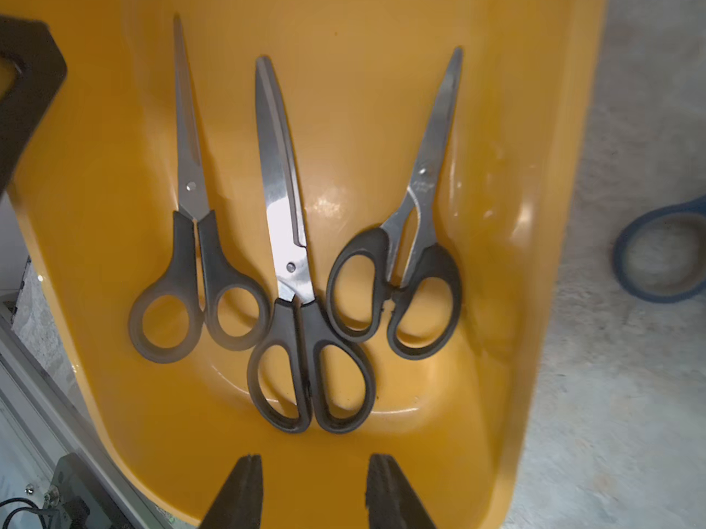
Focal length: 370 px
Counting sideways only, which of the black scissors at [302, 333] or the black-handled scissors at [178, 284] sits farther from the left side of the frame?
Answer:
the black scissors
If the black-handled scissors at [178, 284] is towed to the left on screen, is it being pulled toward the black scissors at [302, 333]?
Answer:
no
